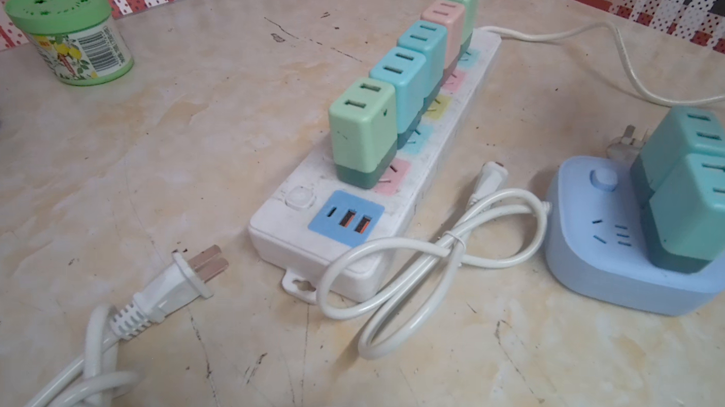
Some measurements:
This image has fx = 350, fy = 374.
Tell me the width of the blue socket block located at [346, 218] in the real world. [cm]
Maybe 3.3 cm.
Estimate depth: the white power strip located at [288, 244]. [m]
It's 0.188 m away.
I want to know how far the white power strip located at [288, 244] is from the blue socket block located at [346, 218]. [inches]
That's roughly 1.4 in.
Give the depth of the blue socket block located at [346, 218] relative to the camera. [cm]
The depth is 20.3 cm.
